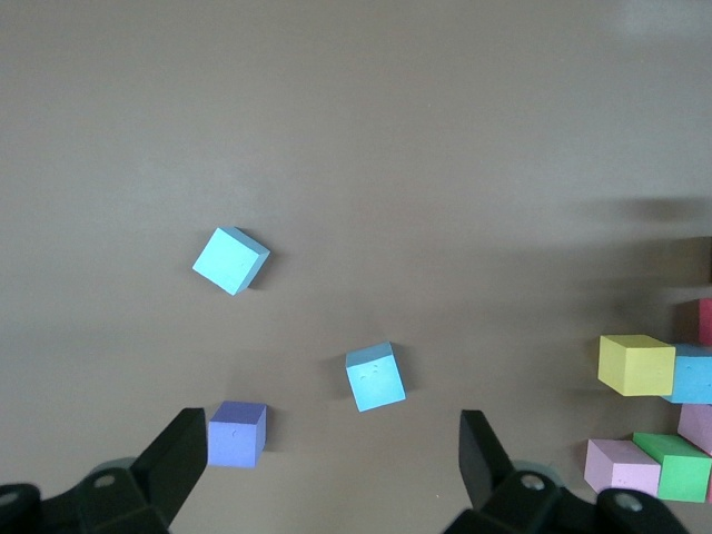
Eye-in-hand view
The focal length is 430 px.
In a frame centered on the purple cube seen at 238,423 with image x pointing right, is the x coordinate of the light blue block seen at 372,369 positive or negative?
Positive.
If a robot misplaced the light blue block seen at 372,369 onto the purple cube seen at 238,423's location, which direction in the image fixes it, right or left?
Right.
